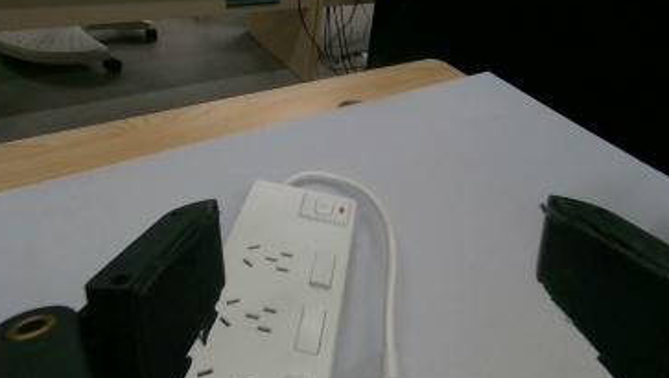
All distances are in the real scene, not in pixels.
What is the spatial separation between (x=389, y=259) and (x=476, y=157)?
0.23 metres

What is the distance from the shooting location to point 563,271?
86mm

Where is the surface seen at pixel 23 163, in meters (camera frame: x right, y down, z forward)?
(-0.282, -0.023, 0.363)

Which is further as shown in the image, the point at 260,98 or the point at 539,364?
the point at 260,98

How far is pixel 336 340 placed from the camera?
0.774ft

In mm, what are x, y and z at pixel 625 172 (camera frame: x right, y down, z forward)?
(345, -20, 466)

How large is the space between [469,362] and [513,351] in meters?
0.04

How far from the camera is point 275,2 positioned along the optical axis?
1475mm

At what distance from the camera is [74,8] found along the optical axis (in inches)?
45.48

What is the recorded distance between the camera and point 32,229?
0.949 ft

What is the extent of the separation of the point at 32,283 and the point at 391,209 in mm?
271

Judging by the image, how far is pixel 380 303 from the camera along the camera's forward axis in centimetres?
28.6

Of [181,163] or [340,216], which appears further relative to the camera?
[181,163]

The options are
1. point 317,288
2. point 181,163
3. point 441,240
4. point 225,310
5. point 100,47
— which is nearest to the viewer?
point 225,310

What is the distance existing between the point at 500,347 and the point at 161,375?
0.862 ft

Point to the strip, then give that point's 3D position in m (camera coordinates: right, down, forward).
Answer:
(290, 316), at (-0.027, 0.077, 0.241)

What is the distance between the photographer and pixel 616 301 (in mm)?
72

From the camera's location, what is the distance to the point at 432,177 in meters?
0.40
